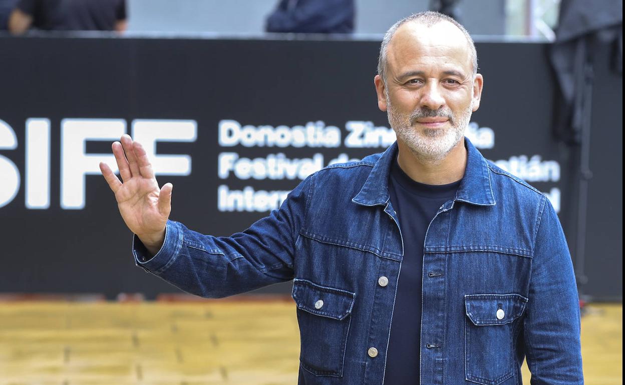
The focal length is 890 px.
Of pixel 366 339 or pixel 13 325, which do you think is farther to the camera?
pixel 13 325

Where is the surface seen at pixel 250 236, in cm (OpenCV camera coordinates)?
(-16, 11, 228)

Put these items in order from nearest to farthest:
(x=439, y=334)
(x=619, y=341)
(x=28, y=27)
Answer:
(x=439, y=334)
(x=619, y=341)
(x=28, y=27)

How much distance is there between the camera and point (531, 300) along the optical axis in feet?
6.75

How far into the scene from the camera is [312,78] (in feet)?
19.1

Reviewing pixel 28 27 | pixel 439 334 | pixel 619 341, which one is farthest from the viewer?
pixel 28 27

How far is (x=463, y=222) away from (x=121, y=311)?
4.14m

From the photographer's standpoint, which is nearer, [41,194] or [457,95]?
[457,95]

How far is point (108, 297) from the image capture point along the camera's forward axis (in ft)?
19.5

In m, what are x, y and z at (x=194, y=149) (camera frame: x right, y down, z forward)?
(-0.76, -0.28, 5.75)

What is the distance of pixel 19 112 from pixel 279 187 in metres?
1.71

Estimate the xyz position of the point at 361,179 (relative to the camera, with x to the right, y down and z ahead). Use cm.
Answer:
(12, -3, 223)

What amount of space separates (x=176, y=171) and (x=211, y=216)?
38 centimetres

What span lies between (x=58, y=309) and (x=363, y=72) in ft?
8.33

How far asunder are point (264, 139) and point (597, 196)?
2.22 meters

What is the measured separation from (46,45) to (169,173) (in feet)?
3.68

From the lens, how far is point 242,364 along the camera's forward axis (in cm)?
483

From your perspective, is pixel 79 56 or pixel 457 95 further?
pixel 79 56

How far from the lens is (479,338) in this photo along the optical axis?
2057mm

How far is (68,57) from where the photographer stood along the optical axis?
5.71m

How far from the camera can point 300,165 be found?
19.0 ft

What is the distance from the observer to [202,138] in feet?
18.9

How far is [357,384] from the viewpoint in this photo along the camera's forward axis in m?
2.08
